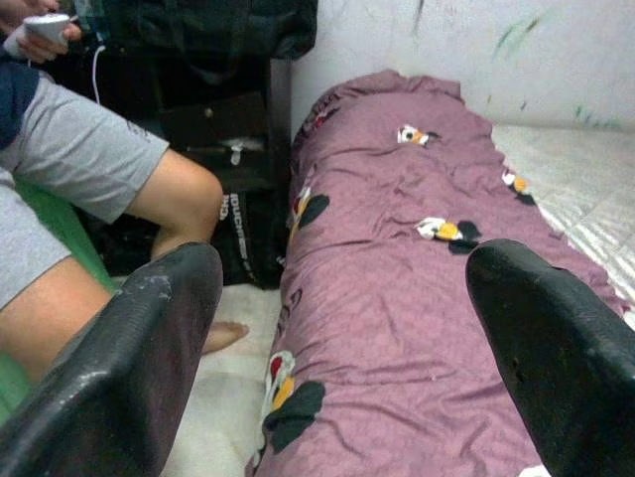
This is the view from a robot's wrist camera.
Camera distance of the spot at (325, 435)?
around 446mm
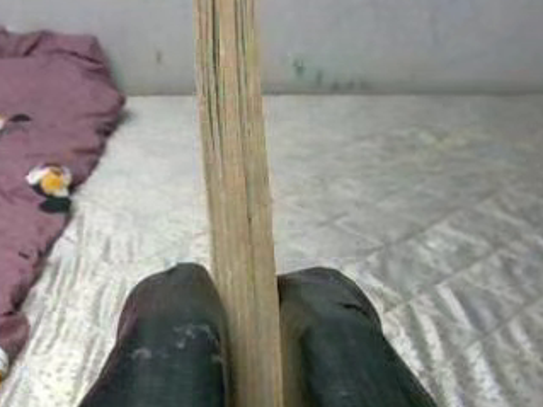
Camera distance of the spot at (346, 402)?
around 65mm
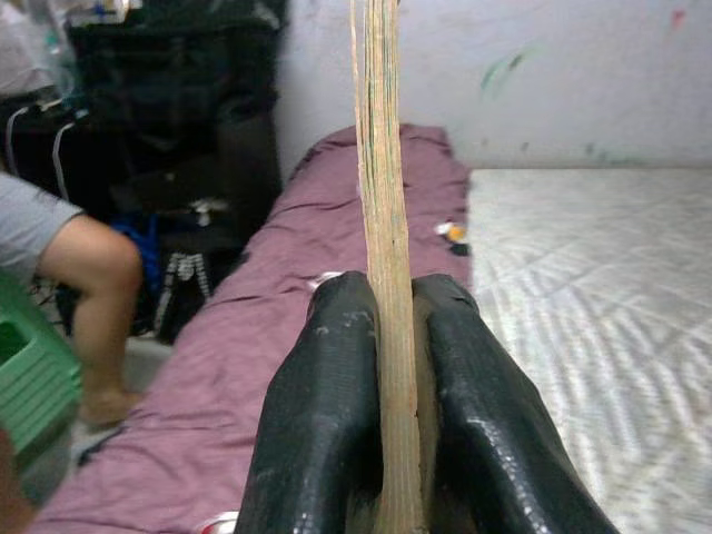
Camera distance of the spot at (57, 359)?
around 1030mm
